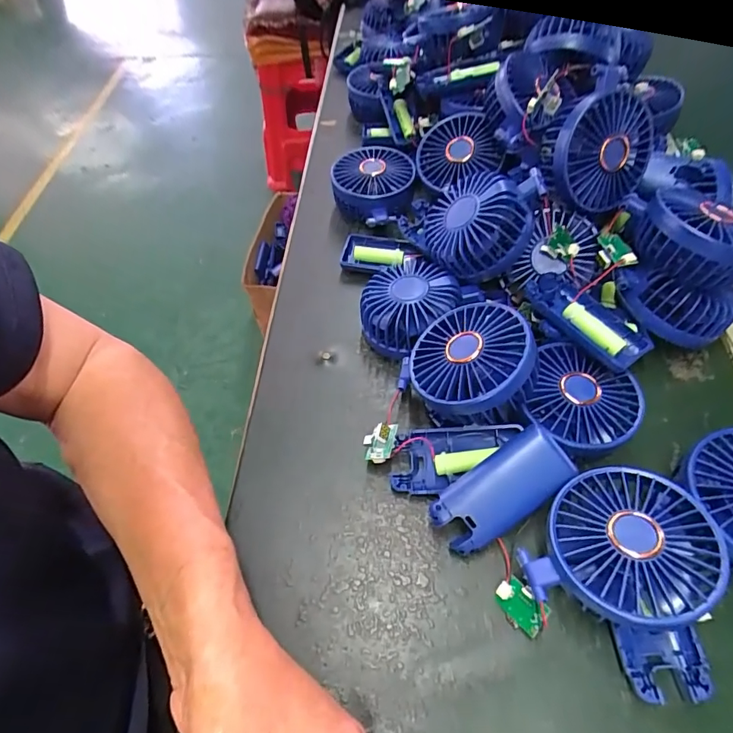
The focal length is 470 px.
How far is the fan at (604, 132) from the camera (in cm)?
38.2
